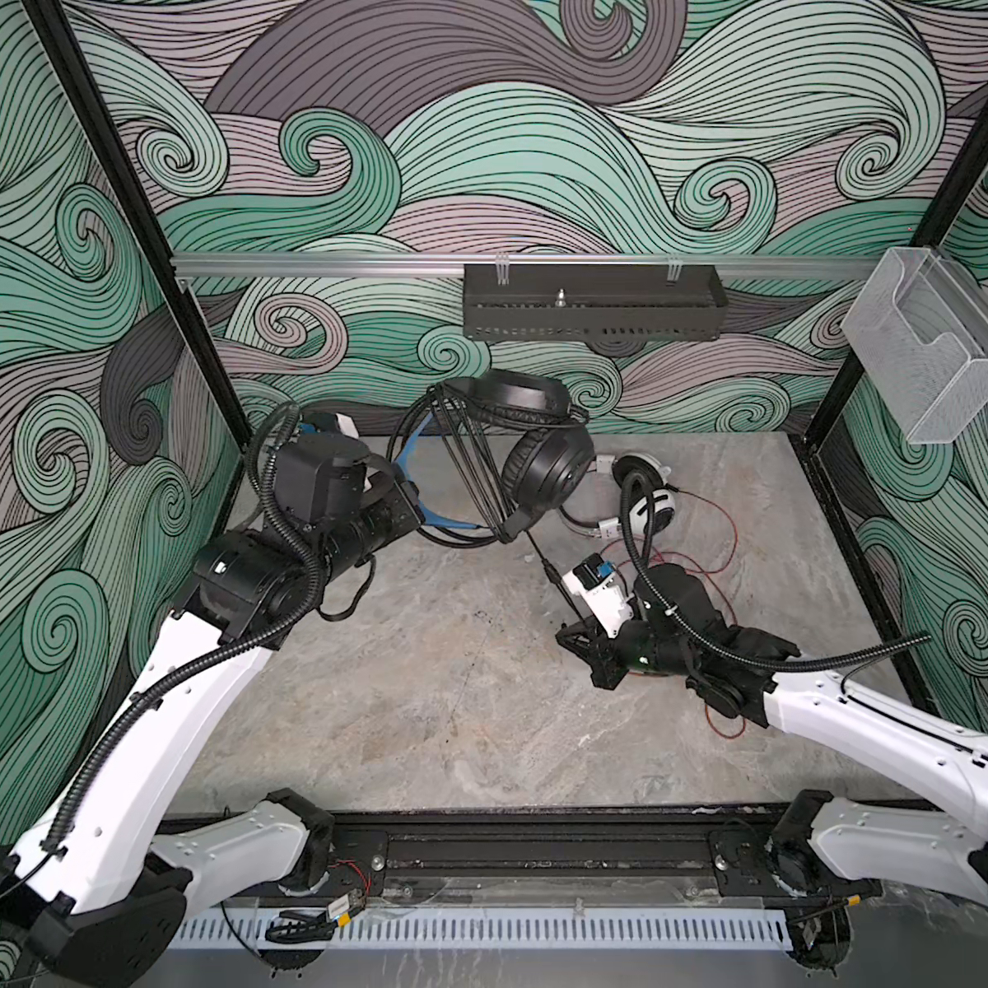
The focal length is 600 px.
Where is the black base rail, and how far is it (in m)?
(749, 842), 0.762 m
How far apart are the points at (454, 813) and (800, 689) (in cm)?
50.9
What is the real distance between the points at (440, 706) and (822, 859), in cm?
50.3
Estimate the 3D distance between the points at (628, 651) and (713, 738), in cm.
29.3
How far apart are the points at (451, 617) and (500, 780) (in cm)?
25.9
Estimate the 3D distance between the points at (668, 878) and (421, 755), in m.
0.351
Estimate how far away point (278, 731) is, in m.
0.861
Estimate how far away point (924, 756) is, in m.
0.458
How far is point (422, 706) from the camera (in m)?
0.885
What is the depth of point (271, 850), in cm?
59.3
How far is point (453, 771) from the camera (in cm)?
82.6
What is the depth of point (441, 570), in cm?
104.2
